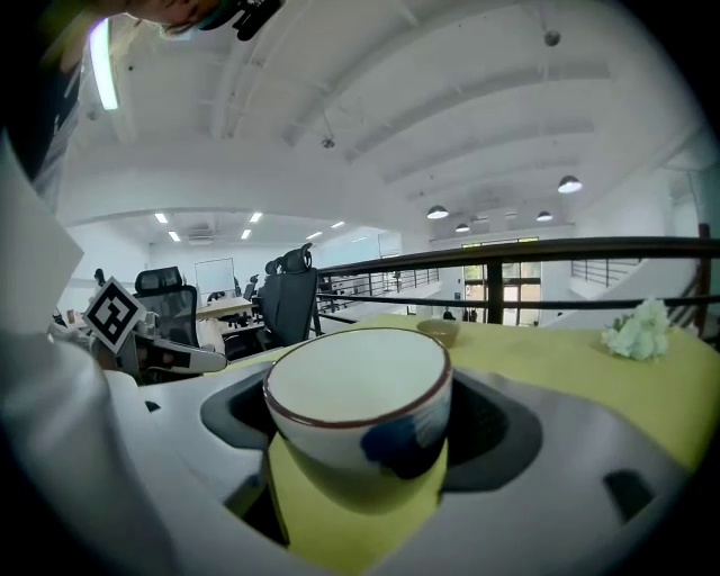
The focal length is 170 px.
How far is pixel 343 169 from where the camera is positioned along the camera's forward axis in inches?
134.56

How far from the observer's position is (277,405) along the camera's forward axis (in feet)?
0.201

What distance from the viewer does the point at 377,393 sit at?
6.3 cm

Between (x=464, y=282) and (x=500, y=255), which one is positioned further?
(x=464, y=282)

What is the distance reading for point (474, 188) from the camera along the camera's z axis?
398.6 centimetres

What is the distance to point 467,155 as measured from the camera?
2.942 metres

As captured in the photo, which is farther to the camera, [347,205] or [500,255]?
[347,205]

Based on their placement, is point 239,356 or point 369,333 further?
point 239,356

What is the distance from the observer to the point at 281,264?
110.0cm

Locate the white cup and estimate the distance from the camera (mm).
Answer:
(358, 397), 62 mm

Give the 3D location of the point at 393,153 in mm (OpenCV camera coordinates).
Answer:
(702, -2918, 3229)

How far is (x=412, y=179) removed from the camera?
159.58 inches

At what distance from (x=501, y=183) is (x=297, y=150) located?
204.07 inches

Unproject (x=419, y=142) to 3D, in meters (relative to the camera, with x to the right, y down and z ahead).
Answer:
(1.197, -2.960, 2.845)

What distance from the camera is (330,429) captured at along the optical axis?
0.170ft

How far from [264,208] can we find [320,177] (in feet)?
4.433

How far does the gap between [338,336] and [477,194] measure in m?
6.032

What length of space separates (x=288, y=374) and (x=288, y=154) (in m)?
3.751
